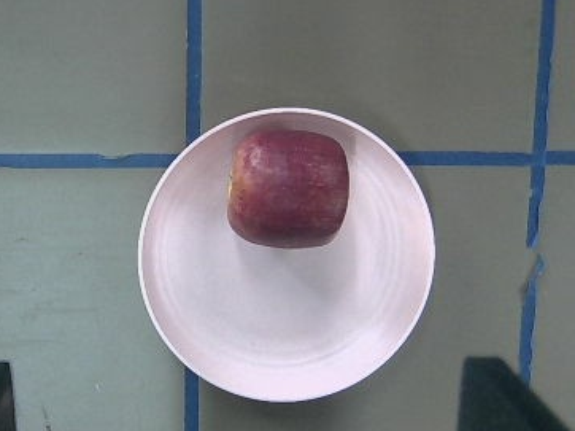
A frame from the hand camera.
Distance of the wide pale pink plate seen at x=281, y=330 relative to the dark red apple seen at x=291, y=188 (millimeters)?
Roughly 132 mm in a straight line.
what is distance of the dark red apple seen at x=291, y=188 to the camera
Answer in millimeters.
432 mm or so.
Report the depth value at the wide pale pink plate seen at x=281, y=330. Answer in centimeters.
The depth is 52.1 cm.
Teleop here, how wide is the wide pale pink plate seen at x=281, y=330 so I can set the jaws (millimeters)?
About 197 mm across.
